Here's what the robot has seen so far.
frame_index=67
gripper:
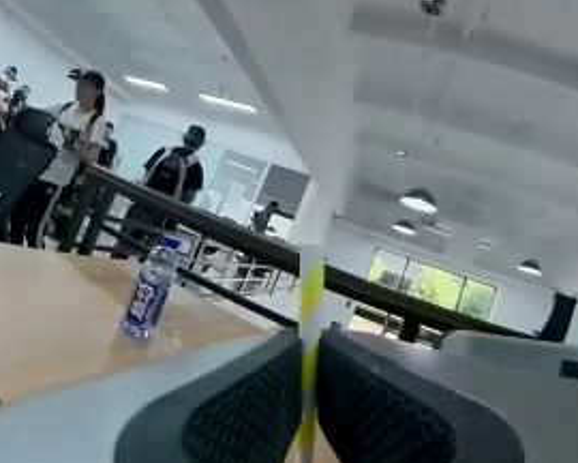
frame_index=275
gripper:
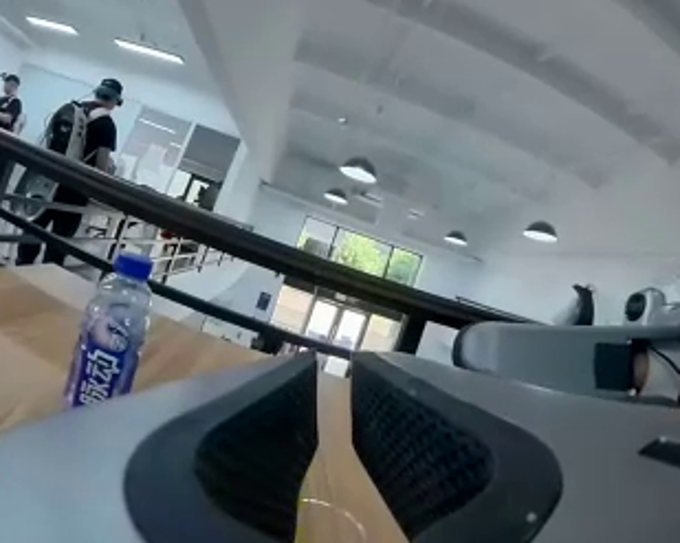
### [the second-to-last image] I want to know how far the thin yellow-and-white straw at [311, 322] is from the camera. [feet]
0.3 feet

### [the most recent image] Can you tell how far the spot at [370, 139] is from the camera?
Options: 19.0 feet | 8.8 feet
19.0 feet

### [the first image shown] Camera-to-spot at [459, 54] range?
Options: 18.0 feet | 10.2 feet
10.2 feet

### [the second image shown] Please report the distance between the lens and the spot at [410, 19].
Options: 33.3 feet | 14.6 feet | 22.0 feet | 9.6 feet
9.6 feet

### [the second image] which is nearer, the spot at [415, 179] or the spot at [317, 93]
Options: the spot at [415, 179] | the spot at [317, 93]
the spot at [317, 93]

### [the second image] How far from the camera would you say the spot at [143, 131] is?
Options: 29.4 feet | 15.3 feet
15.3 feet

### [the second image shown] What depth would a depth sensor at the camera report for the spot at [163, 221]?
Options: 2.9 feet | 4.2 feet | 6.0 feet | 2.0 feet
2.9 feet

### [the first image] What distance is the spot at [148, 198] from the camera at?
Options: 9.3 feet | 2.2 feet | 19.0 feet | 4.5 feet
4.5 feet

